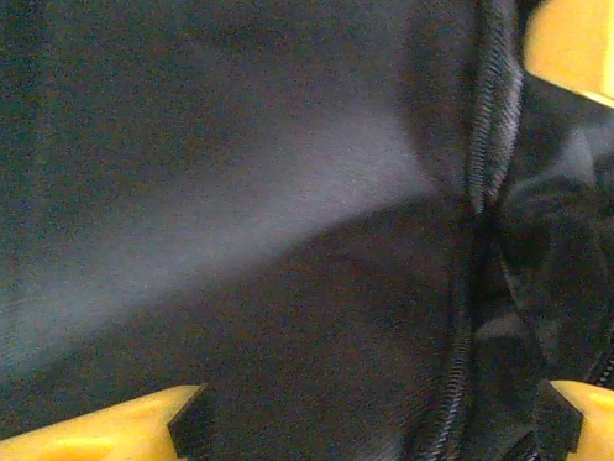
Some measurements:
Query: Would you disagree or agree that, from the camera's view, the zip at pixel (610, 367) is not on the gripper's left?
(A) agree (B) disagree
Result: A
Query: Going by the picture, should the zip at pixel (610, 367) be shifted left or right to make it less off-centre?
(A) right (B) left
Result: B
